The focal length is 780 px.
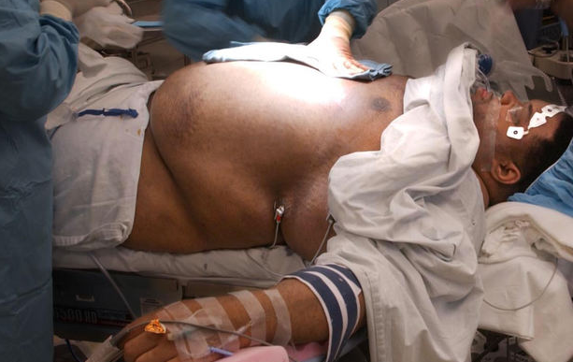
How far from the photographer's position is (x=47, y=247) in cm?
150

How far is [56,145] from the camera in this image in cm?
170

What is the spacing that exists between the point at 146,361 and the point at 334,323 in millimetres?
284

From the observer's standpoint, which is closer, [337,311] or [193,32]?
[337,311]

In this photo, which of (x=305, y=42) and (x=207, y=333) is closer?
(x=207, y=333)

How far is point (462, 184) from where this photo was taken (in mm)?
1509

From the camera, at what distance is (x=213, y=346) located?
1131 millimetres

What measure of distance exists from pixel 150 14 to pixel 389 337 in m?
3.11

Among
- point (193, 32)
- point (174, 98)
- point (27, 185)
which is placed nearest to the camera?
point (27, 185)

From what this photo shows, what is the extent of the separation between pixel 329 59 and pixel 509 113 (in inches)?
16.7

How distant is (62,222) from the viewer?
5.42 feet

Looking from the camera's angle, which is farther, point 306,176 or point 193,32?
point 193,32

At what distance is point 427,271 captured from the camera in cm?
136

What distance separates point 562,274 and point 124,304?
906mm

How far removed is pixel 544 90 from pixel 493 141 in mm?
572

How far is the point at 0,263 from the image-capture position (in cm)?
141

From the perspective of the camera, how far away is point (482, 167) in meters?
1.70

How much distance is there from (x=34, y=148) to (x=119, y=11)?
23.1 inches

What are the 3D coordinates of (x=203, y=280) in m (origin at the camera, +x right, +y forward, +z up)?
(-0.17, 1.63, -0.20)

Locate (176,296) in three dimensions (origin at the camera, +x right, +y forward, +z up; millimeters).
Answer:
(-227, 1638, -236)

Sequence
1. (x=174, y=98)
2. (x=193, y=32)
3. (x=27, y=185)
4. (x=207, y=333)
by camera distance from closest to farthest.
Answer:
(x=207, y=333) → (x=27, y=185) → (x=174, y=98) → (x=193, y=32)

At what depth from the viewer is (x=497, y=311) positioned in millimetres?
1491

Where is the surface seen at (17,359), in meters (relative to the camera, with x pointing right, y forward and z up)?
(-0.49, 1.47, -0.33)
